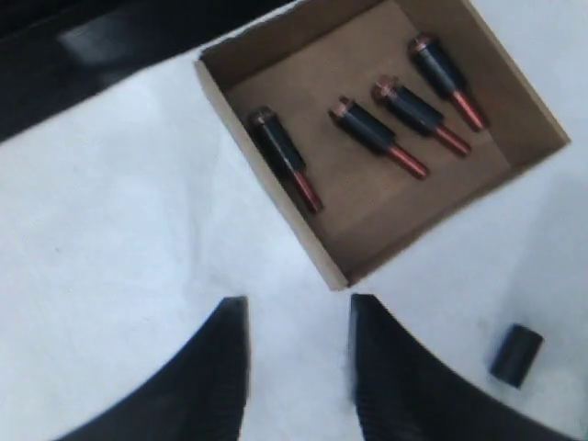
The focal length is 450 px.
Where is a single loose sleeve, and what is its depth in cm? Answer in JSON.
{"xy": [514, 353], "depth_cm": 26.6}
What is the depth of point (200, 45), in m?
0.299
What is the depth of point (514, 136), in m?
0.278
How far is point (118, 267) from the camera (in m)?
0.273
